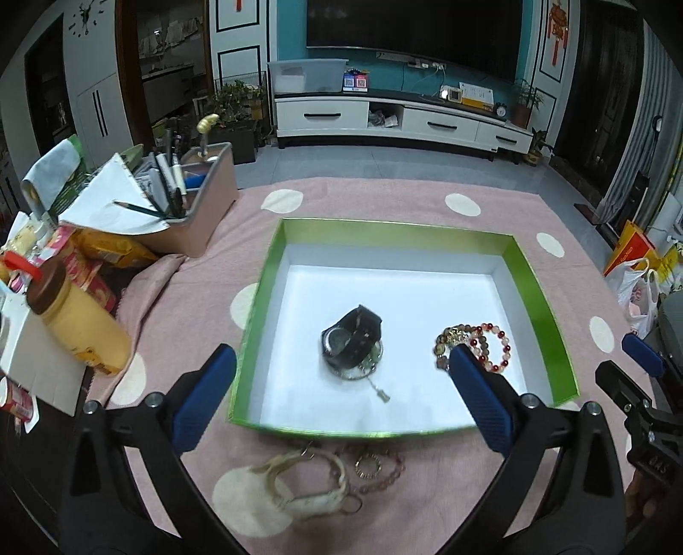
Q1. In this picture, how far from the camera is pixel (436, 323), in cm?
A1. 27.1

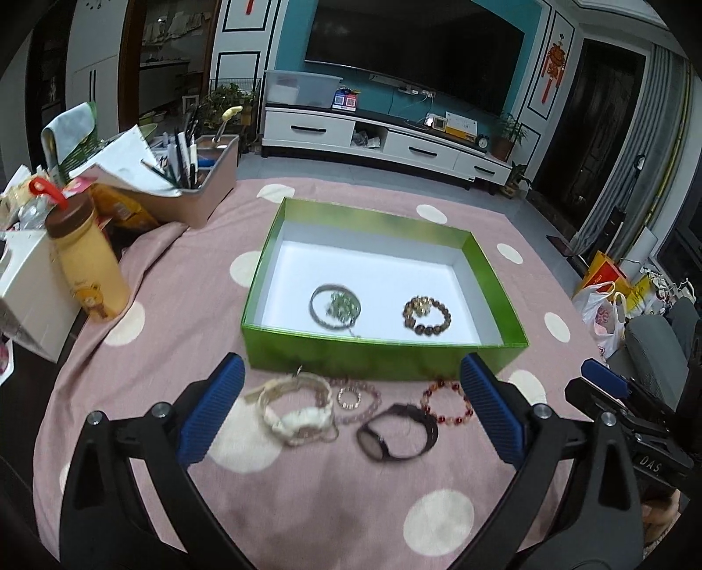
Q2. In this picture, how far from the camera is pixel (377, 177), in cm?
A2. 178.0

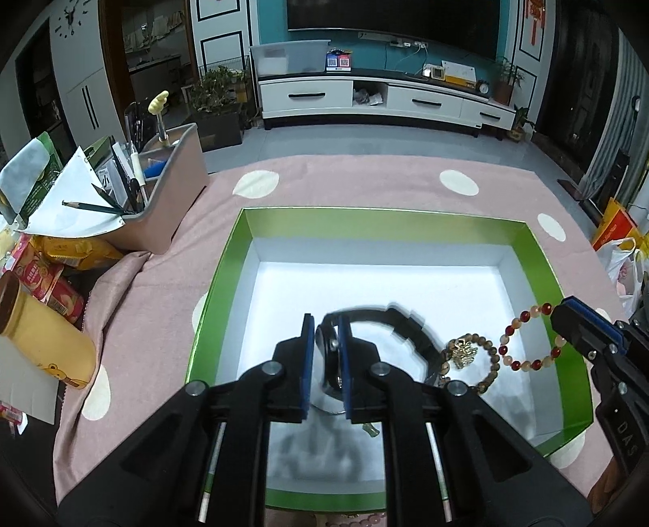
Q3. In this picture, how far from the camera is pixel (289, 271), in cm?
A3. 24.5

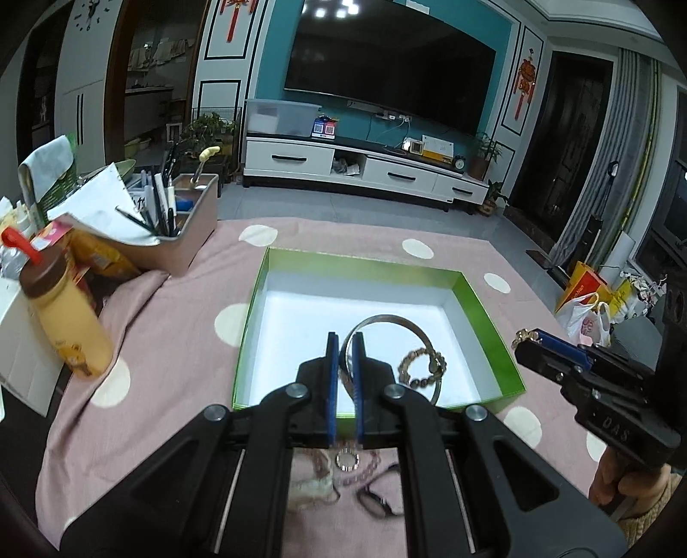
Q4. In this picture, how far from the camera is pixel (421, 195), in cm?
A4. 200.6

